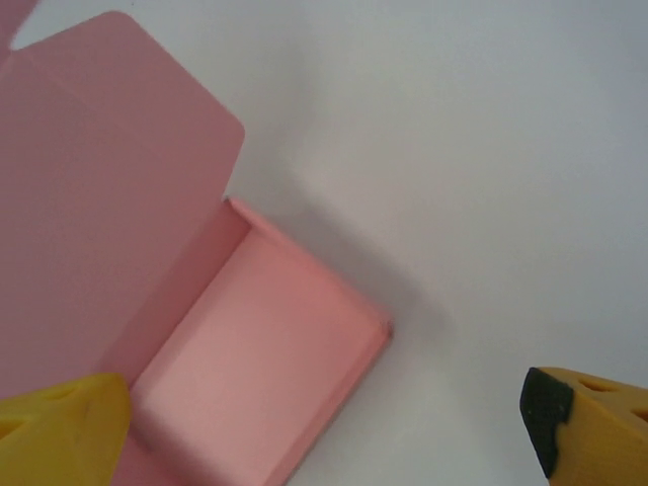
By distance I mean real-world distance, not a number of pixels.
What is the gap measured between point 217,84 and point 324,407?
212 millimetres

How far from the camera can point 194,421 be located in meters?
0.222

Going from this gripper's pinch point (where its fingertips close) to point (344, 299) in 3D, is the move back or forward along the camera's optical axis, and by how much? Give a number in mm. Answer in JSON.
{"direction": "forward", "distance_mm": 126}

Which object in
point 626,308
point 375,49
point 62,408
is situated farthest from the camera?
point 375,49

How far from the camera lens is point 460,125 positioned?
0.227 metres

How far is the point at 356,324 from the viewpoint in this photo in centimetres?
21.6

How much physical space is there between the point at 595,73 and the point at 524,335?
5.97 inches

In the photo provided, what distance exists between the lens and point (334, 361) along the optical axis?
0.703ft

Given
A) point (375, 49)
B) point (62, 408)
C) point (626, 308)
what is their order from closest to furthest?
point (62, 408), point (626, 308), point (375, 49)

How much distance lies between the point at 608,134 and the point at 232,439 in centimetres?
26.4

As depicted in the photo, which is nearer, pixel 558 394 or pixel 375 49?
pixel 558 394

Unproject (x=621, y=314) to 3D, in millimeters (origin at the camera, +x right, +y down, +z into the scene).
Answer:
(146, 36, 194)

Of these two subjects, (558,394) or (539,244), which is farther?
(539,244)

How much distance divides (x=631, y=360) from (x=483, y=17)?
206mm

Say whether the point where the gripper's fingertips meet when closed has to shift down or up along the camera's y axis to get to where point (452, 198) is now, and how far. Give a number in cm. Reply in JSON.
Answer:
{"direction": "up", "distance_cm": 6.0}

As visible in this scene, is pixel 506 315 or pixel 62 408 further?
pixel 506 315

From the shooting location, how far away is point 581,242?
0.668 feet

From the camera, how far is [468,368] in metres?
0.202

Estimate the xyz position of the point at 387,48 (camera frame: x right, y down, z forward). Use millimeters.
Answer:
(38, -121, 245)

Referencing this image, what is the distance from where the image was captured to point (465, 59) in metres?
0.234

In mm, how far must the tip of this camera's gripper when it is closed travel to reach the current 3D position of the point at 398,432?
130

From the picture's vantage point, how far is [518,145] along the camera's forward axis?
0.719ft

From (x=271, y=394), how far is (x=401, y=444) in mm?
73

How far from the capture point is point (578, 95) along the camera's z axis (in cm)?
21.8

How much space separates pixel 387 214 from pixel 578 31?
152 millimetres

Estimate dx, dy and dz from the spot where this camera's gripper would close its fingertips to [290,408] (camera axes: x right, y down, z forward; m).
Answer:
(-0.021, 0.055, 0.120)

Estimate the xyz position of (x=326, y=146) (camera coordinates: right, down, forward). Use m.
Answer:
(0.000, -0.058, 0.239)
